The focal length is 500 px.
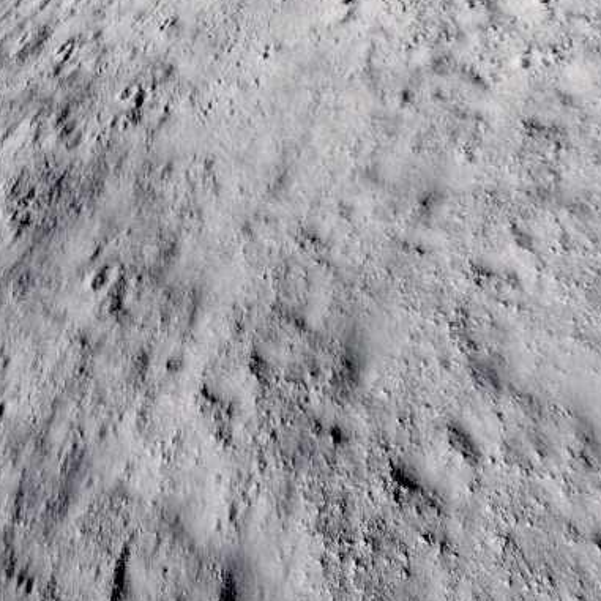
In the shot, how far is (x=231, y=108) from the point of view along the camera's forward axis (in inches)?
621

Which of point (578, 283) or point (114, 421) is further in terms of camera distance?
point (114, 421)

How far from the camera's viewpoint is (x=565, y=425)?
7.56m

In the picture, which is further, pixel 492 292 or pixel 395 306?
pixel 395 306

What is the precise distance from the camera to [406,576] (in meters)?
7.37

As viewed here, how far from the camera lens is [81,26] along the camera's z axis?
24.2 m

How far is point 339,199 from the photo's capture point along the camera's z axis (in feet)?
39.5

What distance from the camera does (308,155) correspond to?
1331cm

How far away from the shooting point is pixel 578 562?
6647mm

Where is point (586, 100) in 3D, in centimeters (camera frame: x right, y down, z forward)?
(660, -462, 1064)

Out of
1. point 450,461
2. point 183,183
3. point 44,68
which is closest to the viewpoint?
point 450,461

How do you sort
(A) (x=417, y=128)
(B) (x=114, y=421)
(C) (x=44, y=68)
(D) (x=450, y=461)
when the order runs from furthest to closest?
(C) (x=44, y=68)
(A) (x=417, y=128)
(B) (x=114, y=421)
(D) (x=450, y=461)

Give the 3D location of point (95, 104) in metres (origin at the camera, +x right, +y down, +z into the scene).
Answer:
(-7.65, -7.44, 19.03)

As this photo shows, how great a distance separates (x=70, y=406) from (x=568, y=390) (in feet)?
32.2

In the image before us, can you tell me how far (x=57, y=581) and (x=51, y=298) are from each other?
22.7ft

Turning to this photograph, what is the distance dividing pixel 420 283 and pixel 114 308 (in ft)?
24.3

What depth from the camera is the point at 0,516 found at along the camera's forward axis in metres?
10.6

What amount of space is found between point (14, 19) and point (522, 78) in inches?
1155

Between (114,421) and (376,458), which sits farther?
(114,421)

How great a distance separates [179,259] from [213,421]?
4649mm

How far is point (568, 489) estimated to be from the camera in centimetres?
710

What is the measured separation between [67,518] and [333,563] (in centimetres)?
512

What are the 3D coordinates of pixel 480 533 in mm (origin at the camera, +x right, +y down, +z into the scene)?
(2541, 3208, 7269)
